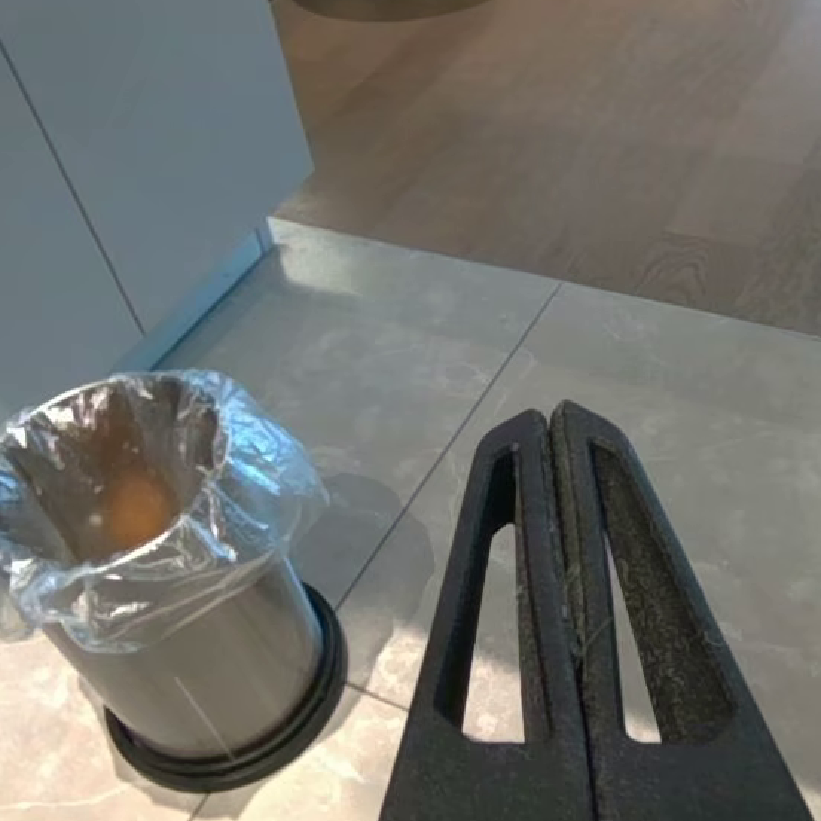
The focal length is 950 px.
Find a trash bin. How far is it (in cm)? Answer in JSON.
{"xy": [143, 498], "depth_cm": 77.5}
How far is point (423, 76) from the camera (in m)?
1.542
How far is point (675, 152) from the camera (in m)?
1.337
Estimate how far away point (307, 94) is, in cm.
158.9
